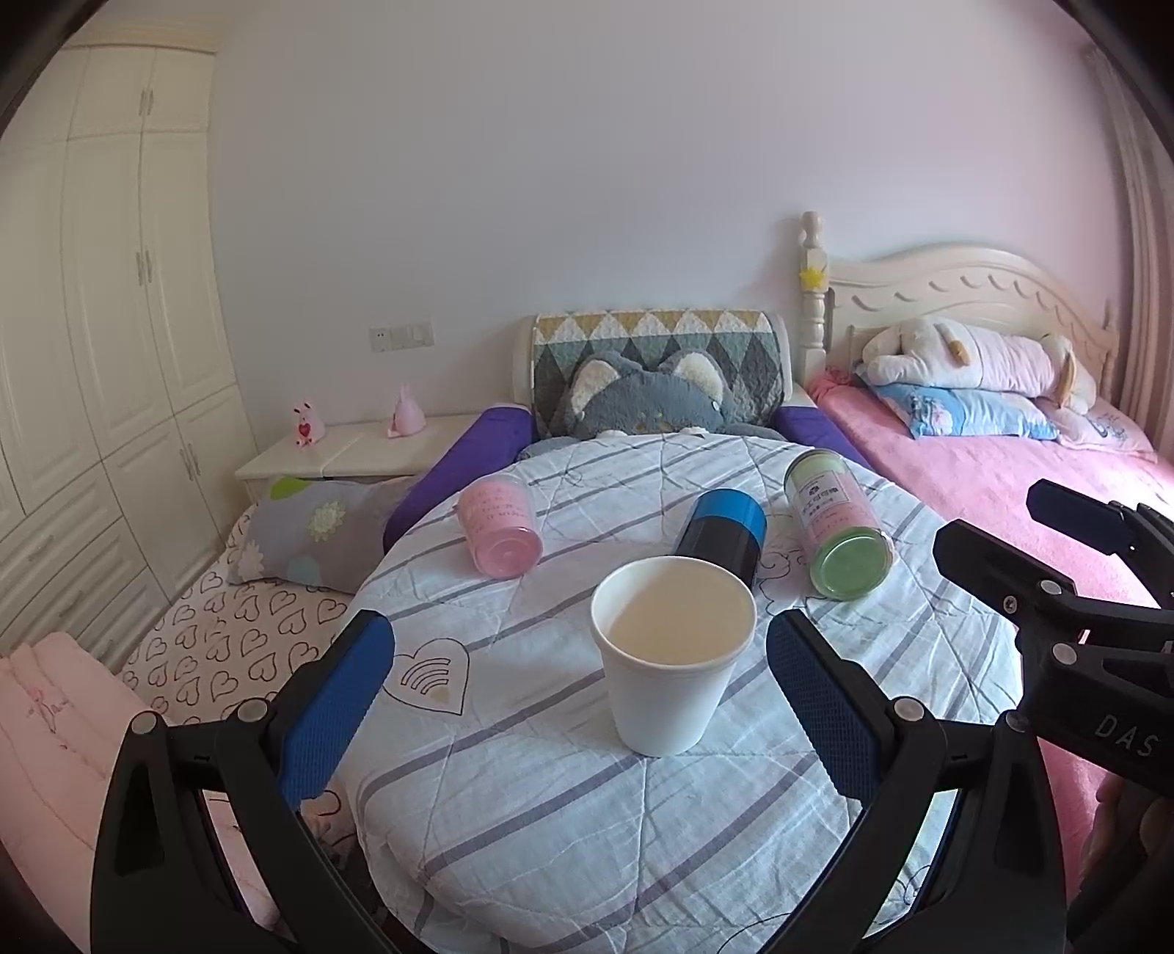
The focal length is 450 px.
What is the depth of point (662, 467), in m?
0.50
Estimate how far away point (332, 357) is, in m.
1.46
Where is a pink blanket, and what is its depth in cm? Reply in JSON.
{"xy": [931, 468], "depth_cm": 71.1}
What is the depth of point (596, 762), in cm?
20.6
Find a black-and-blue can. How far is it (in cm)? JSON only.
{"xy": [727, 525], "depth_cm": 29.4}
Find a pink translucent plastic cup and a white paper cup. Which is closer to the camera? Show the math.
Pink translucent plastic cup: at (495, 511), depth ≈ 34.8 cm
White paper cup: at (670, 621), depth ≈ 21.8 cm
Depths: 21.8 < 34.8
Closer: white paper cup
